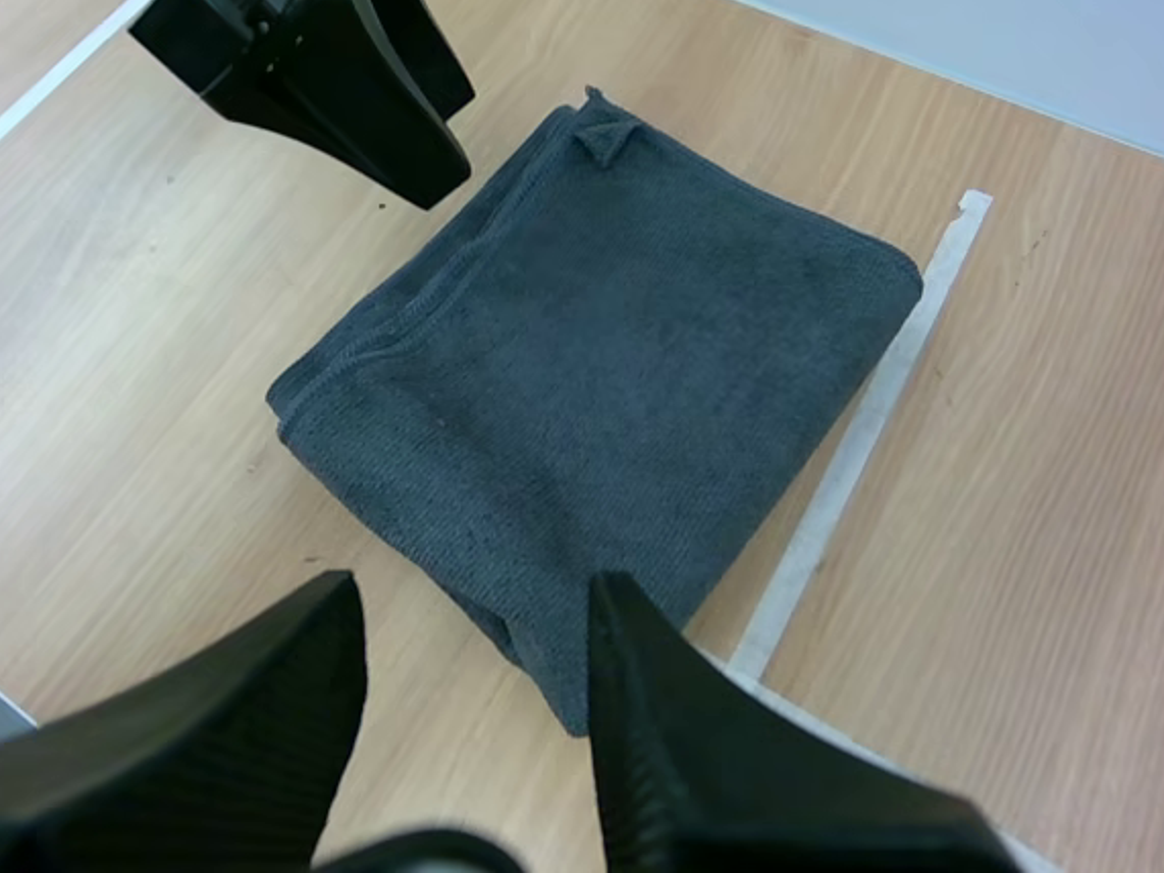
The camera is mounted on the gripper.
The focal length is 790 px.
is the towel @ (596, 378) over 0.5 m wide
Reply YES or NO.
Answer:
NO
